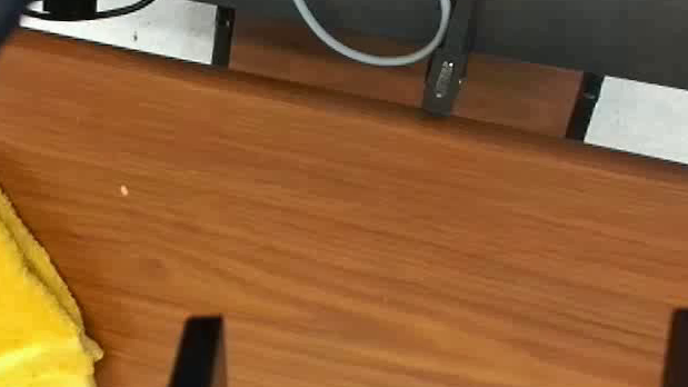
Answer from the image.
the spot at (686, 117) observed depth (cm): 118
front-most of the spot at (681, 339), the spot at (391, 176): spot at (681, 339)
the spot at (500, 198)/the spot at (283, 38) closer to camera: spot at (500, 198)
